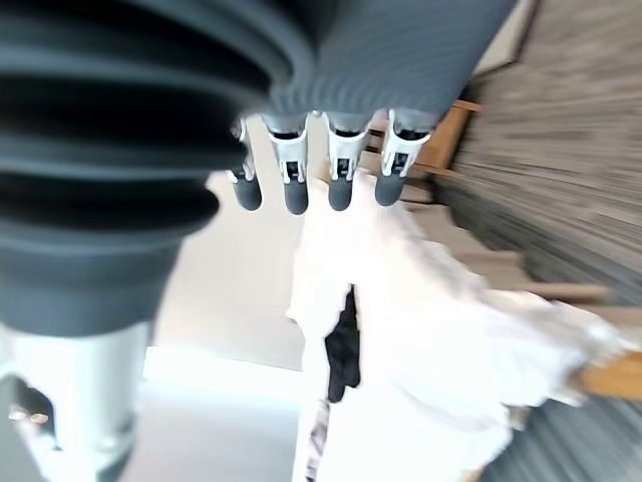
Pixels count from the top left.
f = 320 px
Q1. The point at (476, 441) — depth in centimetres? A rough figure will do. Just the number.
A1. 57

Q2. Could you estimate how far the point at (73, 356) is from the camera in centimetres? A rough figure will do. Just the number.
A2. 9

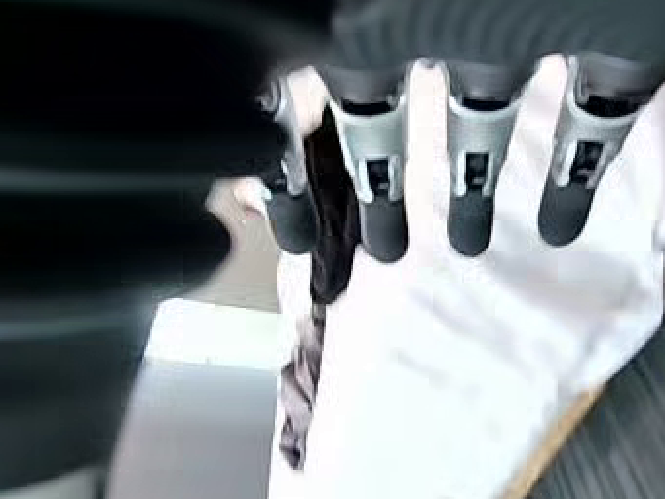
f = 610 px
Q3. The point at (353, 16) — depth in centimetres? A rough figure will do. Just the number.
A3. 8

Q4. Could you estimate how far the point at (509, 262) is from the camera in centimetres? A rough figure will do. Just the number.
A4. 51

